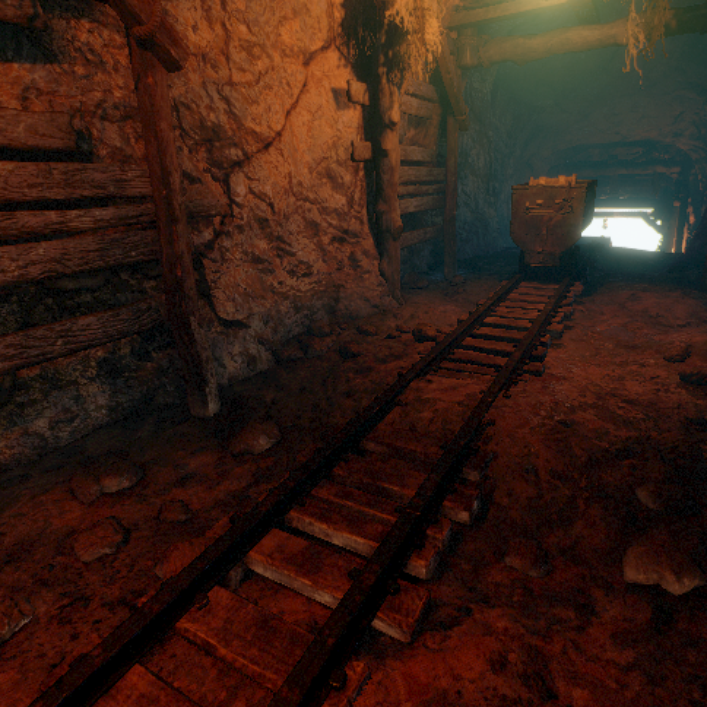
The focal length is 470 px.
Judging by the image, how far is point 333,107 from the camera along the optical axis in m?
5.87

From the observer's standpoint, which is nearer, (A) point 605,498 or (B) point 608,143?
(A) point 605,498

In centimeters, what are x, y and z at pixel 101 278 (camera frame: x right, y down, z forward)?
(-205, -62, 384)

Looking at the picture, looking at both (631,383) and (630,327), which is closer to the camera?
(631,383)

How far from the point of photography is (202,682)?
183cm

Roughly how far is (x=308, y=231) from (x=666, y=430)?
4483 mm

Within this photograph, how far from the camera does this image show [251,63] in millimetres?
4674

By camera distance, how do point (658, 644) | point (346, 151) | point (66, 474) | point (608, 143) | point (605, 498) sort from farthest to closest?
point (608, 143), point (346, 151), point (66, 474), point (605, 498), point (658, 644)

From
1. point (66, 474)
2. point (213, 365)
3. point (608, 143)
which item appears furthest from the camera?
point (608, 143)

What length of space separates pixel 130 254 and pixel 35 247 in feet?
2.16

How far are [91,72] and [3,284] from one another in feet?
5.55

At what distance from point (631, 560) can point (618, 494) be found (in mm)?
578

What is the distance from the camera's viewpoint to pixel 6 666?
1.94 metres

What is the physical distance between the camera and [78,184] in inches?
126

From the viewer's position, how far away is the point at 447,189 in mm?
8597

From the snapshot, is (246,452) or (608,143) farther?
(608,143)

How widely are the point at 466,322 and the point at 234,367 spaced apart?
257 centimetres

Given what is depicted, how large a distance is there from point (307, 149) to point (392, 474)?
436cm

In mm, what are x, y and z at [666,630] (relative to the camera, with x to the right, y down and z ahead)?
(1356, 1191, 2030)

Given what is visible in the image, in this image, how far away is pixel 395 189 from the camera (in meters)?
6.37

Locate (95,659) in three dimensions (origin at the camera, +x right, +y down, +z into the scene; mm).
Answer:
(-945, 1119, 1779)

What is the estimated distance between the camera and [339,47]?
19.1ft

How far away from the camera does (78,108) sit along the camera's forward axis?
3.31 metres
